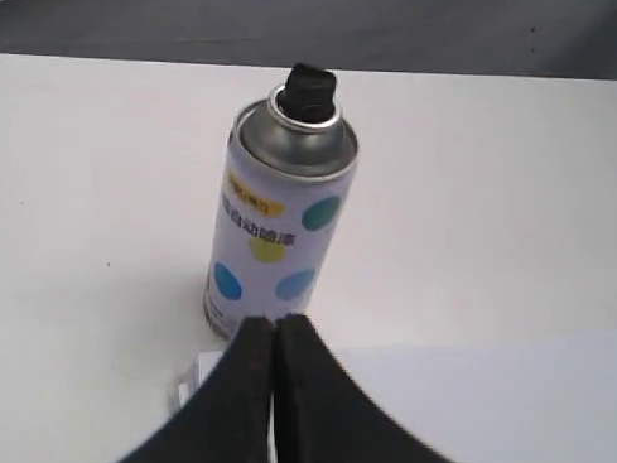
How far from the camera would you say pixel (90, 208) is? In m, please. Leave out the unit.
0.392
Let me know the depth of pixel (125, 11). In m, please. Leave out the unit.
0.755
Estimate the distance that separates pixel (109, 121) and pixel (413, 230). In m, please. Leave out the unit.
0.235
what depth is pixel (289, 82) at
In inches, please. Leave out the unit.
10.1
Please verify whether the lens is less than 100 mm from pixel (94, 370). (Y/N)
N
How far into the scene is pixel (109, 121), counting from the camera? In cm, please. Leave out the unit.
45.2
